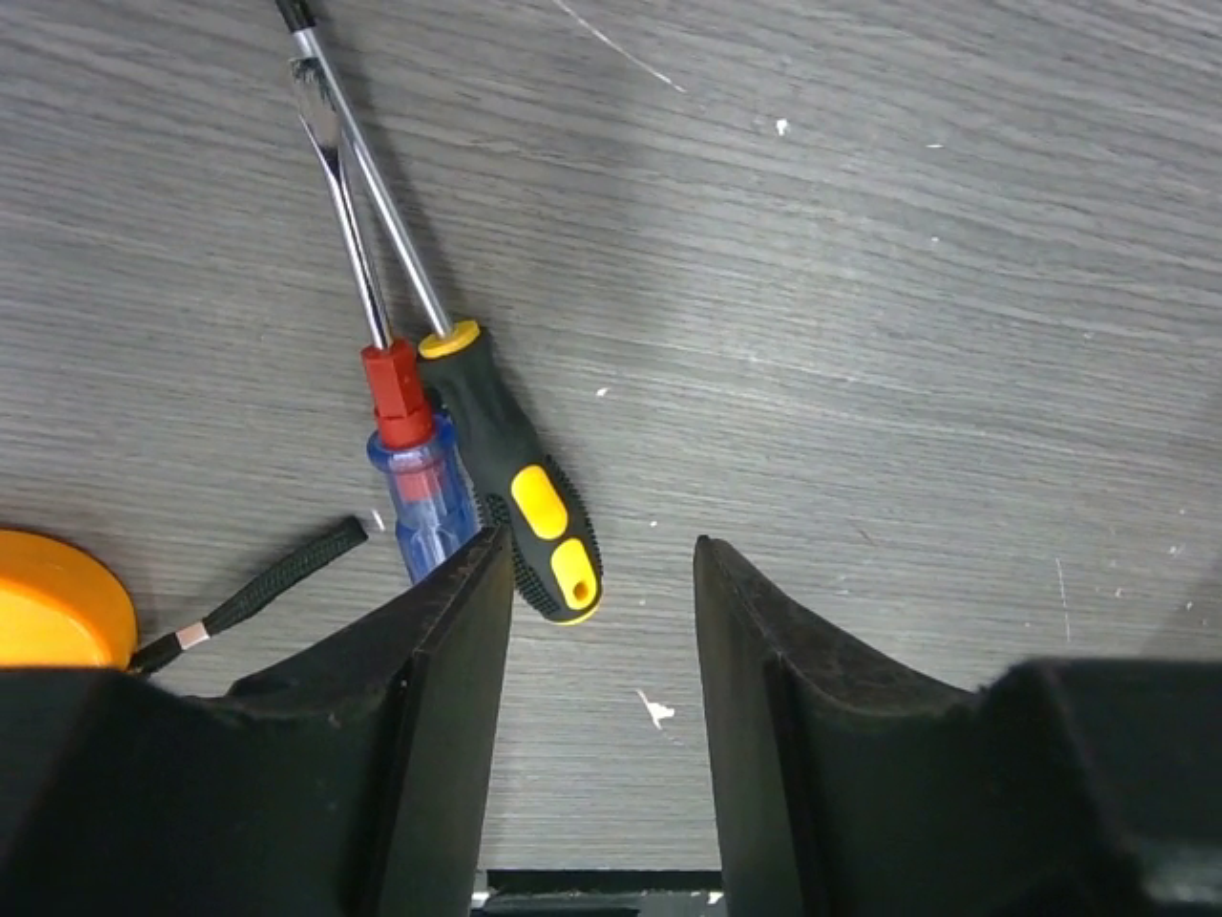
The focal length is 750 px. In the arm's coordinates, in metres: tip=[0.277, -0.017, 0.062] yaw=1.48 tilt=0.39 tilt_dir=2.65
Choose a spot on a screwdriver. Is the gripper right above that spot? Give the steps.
Screwdriver: pixel (524, 488)
Spot straight below the gripper: (571, 427)
Error right in the picture ≈ -0.014 m
Error up in the picture ≈ -0.005 m
Picture right, in the arm's axes = (cos(yaw), sin(yaw)) = (cos(1.48), sin(1.48)) = (0.091, 0.996)
Picture up, in the arm's axes = (-sin(yaw), cos(yaw)) = (-0.996, 0.091)
Move = error right × picture right + error up × picture up = -0.014 × (0.091, 0.996) + (-0.005) × (-0.996, 0.091) = (0.004, -0.014) m
Goal = tip + move = (0.277, -0.017) + (0.004, -0.014) = (0.281, -0.031) m
Distance to move = √(0.004² + (-0.014)²) = 0.015 m
Lined up (within 0.02 m)? 0.015 < 0.02, so yes
